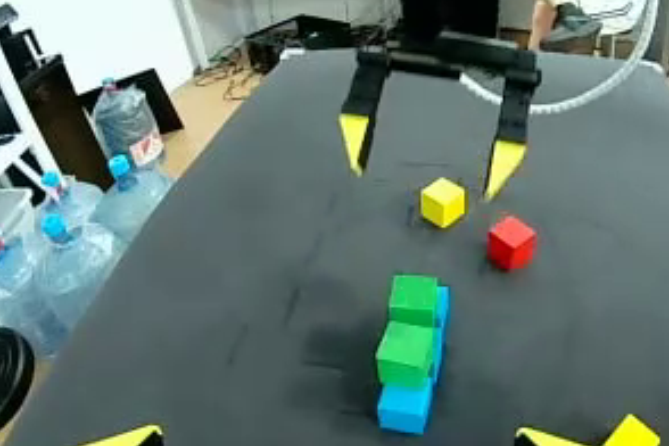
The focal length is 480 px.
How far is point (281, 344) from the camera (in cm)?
38.3
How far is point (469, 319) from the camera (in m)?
0.37
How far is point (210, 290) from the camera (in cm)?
44.0
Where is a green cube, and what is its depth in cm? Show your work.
Pixel: (408, 347)
Edge pixels: (399, 386), (411, 323)
Apparent span = √((411 - 399)² + (386 - 323)²) = 64 px
Actual span ≈ 4.1 cm
Depth = focal length × actual span / apparent span = 480 × 4.1 / 64 = 30.7 cm
